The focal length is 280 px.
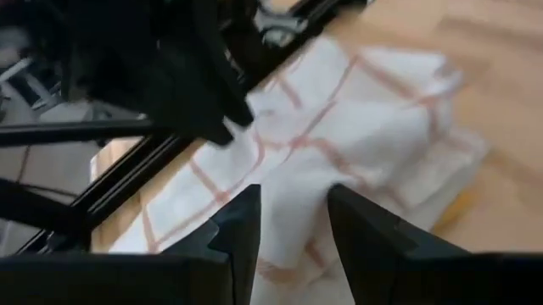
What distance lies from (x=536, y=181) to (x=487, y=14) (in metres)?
0.187

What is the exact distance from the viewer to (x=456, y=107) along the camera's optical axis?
0.240 m

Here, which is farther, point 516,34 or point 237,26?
point 237,26

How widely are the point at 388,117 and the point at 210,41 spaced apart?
3.87 inches

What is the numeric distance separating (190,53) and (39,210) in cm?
36.6

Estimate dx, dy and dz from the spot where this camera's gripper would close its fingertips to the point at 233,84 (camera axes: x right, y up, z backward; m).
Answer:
(-0.030, 0.055, -0.038)

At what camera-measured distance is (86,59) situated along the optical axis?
0.122m

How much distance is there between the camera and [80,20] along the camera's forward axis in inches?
4.34

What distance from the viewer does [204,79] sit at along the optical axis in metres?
0.147

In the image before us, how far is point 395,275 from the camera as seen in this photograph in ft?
0.202

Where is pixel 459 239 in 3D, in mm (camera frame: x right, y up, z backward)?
(130, -60, -188)

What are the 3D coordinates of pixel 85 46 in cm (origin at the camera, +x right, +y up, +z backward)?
(-7.9, 4.6, -11.8)

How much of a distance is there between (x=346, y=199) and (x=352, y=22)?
13.94 inches

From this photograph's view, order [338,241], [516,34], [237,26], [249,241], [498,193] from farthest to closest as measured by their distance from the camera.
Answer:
[237,26], [516,34], [498,193], [338,241], [249,241]

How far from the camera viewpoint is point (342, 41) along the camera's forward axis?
0.361m

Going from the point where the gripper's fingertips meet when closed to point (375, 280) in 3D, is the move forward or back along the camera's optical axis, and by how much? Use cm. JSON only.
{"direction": "back", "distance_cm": 3.9}

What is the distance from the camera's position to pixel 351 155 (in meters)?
0.132

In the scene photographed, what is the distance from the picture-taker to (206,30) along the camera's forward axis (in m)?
0.141

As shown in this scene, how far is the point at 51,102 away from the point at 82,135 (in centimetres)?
210.6

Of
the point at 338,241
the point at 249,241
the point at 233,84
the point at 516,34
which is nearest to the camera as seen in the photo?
the point at 249,241

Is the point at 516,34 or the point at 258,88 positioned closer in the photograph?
the point at 516,34

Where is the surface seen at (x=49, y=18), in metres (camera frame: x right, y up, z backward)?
(-0.086, 0.052, -0.107)

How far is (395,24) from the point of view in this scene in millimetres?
331

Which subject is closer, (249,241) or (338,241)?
(249,241)

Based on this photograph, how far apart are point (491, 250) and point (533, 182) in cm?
5.6

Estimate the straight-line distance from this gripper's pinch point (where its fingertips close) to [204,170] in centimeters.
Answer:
12.3

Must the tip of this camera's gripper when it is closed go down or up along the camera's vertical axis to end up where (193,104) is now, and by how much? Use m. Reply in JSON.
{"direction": "up", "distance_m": 0.041}
